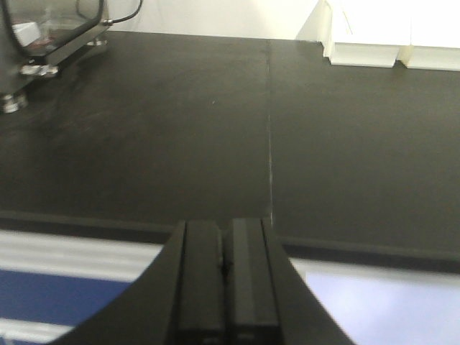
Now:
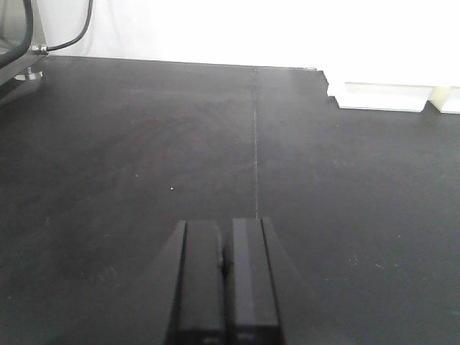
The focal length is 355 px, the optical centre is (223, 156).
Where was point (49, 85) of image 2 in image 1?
[111, 49]
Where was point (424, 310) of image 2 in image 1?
[364, 151]
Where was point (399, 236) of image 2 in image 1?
[358, 125]
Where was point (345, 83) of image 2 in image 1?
[335, 44]
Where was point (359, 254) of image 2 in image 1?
[330, 131]
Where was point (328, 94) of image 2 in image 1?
[324, 55]
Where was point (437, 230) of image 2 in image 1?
[383, 123]
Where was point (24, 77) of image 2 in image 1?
[93, 43]
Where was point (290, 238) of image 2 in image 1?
[288, 124]
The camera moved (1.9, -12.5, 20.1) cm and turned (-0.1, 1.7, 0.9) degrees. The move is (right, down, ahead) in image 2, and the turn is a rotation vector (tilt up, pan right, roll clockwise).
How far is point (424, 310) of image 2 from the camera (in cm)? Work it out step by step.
In image 1: (364, 151)
Lens distortion: small
With the camera's turn undone = (364, 151) rotated by (0.1, -1.7, -0.9) degrees = (352, 148)
Parallax in y = 148 - 310 = -162 px
Pixels from centre = 148 - 156 = -8 px
Depth = (focal length · move down - pixels from centre · move ahead) / parallax = (355 · (-12.5) - (-8) · 20.1) / (-162) = (-4437.5 - (-160.8)) / (-162) = -4276.7 / (-162) = 26.4 cm
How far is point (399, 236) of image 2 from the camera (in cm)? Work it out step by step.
In image 1: (358, 125)
Lens distortion: small
With the camera's turn undone = (358, 125) rotated by (0.1, -1.7, -0.9) degrees = (346, 123)
Parallax in y = 123 - 236 = -113 px
Pixels from centre = 123 - 156 = -33 px
Depth = (focal length · move down - pixels from centre · move ahead) / parallax = (355 · (-12.5) - (-33) · 20.1) / (-113) = (-4437.5 - (-663.3)) / (-113) = -3774.2 / (-113) = 33.4 cm
